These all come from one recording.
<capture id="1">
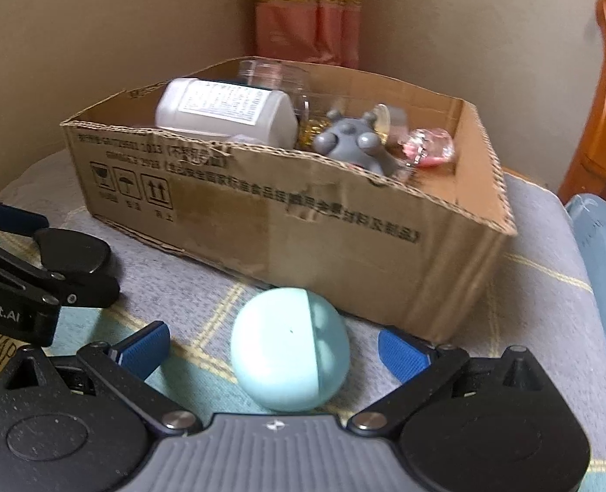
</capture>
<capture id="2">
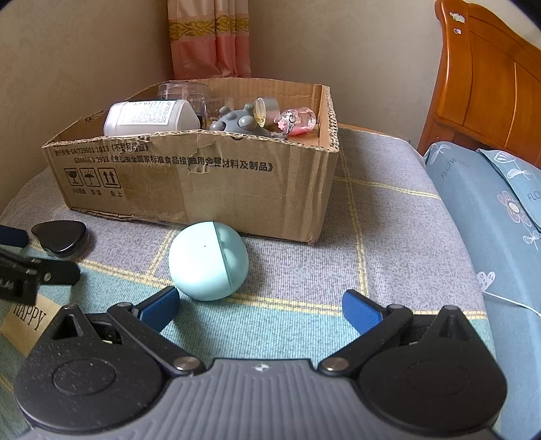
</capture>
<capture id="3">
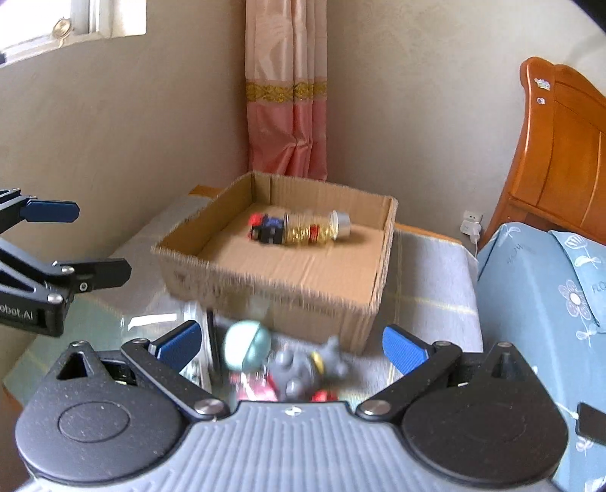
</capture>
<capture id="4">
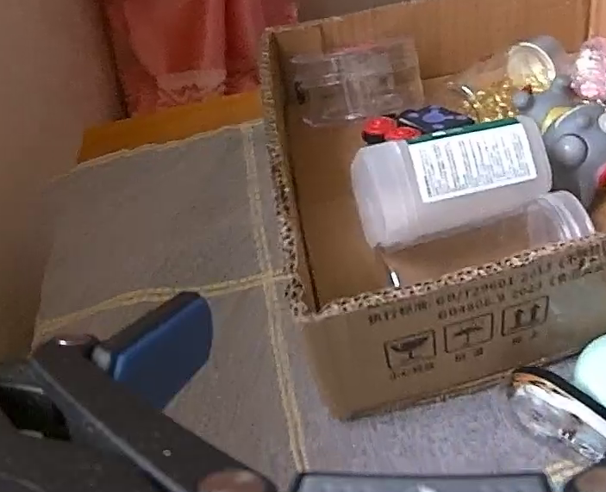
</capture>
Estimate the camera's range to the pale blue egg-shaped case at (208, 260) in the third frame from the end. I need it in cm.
approximately 14.1 cm
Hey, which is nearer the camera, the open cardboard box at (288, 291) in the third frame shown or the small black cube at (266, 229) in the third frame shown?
the open cardboard box
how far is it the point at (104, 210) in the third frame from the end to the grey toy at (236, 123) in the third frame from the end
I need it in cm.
approximately 14.4 cm
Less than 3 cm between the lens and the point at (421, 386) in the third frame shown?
no
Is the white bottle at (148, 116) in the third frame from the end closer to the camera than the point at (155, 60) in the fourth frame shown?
yes
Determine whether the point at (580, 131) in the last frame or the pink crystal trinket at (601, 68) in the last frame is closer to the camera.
the point at (580, 131) in the last frame
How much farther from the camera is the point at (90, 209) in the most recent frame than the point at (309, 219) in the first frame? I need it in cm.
28.1 cm
